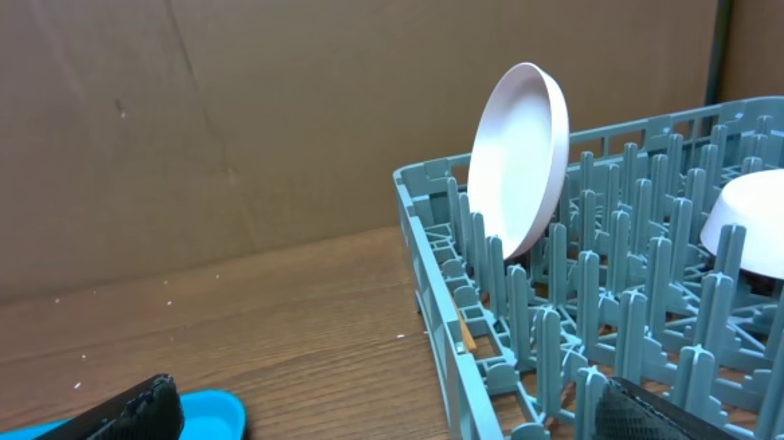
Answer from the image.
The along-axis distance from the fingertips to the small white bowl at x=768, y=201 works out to 225 millimetres.
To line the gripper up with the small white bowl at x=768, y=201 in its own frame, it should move 274 millimetres right and 33 millimetres down.
